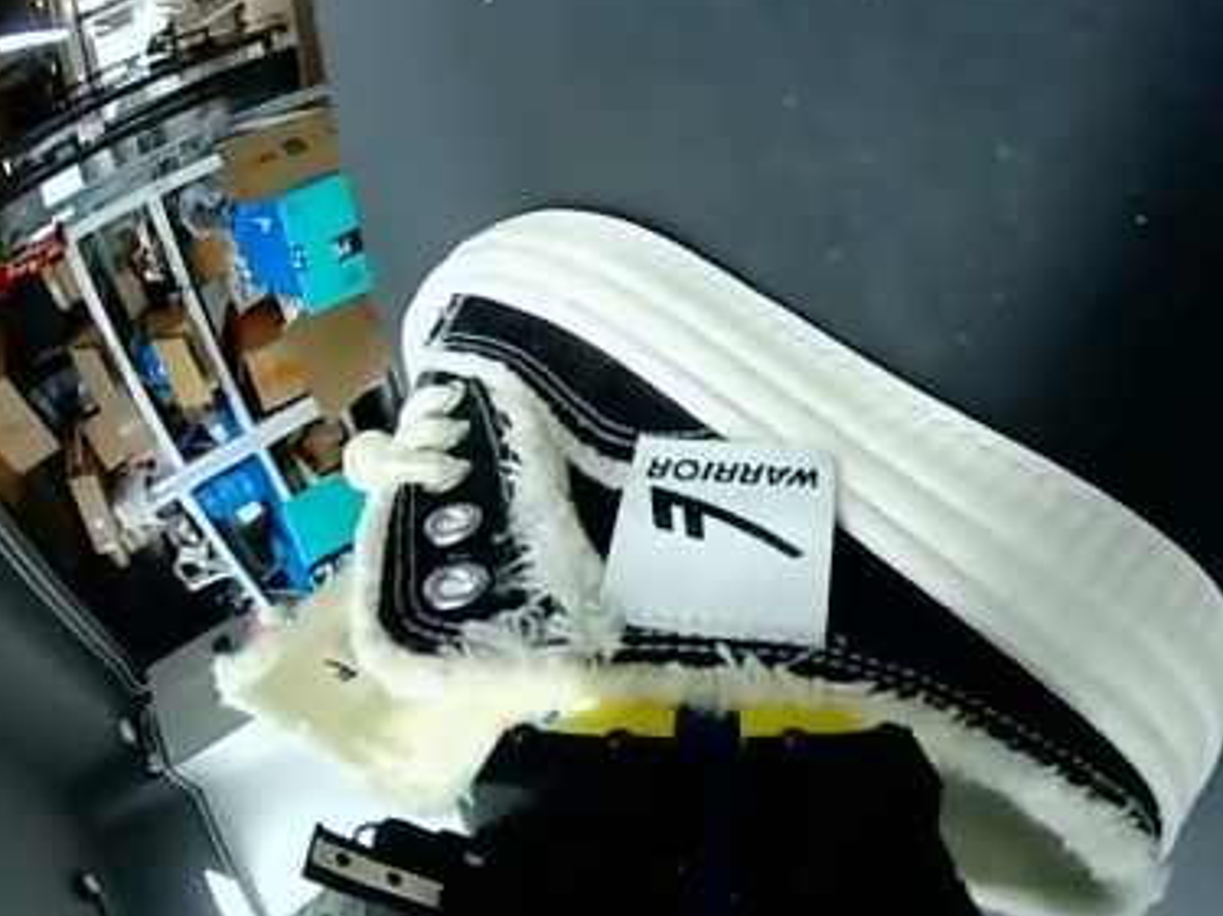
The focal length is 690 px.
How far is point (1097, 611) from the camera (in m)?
0.086
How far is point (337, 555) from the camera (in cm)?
46.7
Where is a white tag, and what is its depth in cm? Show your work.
Pixel: (722, 555)
Edge pixels: (619, 529), (830, 548)
Apparent span = √((830 - 619)² + (548 - 529)²) = 212 px
Actual span ≈ 3.4 cm
Distance from the camera = focal length × actual span / apparent span = 690 × 3.4 / 212 = 11.1 cm
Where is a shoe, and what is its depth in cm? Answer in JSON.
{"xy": [1012, 620], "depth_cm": 9.1}
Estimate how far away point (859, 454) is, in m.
0.114
